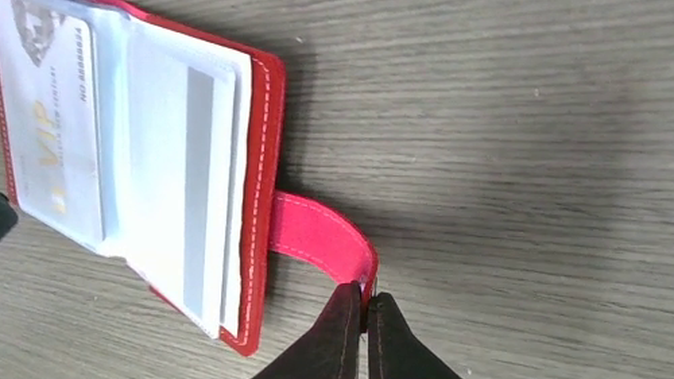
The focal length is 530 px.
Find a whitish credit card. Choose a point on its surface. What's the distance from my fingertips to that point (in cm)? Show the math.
Where the fingertips would meet: at (364, 300), depth ≈ 14.9 cm
Whitish credit card: at (43, 45), depth ≈ 18.6 cm
Ahead = object depth − fingertip depth = 18.6 − 14.9 = 3.7 cm
Right of the fingertips ≈ -11.5 cm
Down from the fingertips ≈ -8.6 cm
Total distance = √(ahead² + right² + down²) = √(3.7² + (-11.5)² + (-8.6)²) = 14.8 cm
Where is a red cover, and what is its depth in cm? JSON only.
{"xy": [310, 231], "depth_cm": 16.4}
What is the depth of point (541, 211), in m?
0.14
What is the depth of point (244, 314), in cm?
18.0
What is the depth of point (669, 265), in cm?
12.4
